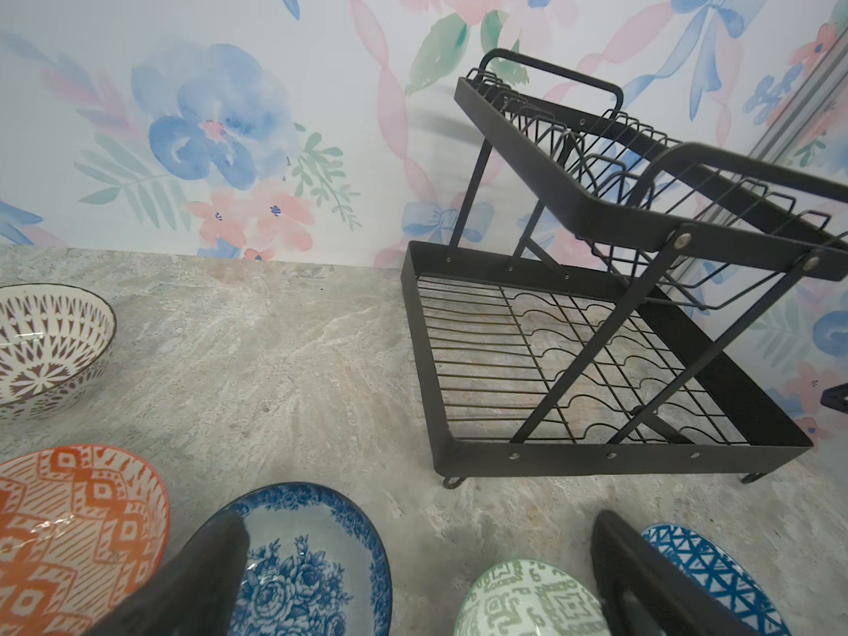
Using the wrist camera's axes, express the position of the blue-and-white bowl @ [316, 586] relative to the red-orange patterned bowl @ [44, 539] as left/right, up/down and forward/back distances.
A) right: 15.9 centimeters, down: 3.9 centimeters, forward: 1.9 centimeters
B) left: 15.9 centimeters, down: 3.9 centimeters, forward: 1.9 centimeters
C) right: 15.9 centimeters, up: 3.9 centimeters, forward: 1.9 centimeters
D) left: 15.9 centimeters, up: 3.9 centimeters, forward: 1.9 centimeters
Answer:
A
Straight-line check: does the dish rack @ [546, 403] lie more than 40 centimeters from the fingertips?
A) Yes
B) No
Answer:
B
